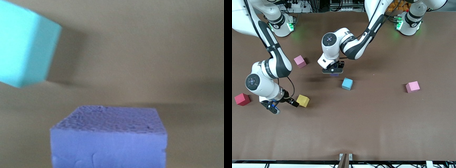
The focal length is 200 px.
camera-nearest of the purple block at [109, 147] and the point at [201, 78] = The purple block at [109, 147].
the point at [1, 33] camera depth = 6 inches.
real distance the point at [201, 78] to the purple block at [109, 147] = 6 inches.
straight-line distance the point at [222, 127] to the point at [198, 94] = 2 inches.
depth to the point at [154, 49] = 9 inches.
the point at [22, 6] camera depth = 9 inches.
the point at [198, 94] depth value = 9 inches.
the point at [195, 43] camera depth = 8 inches.
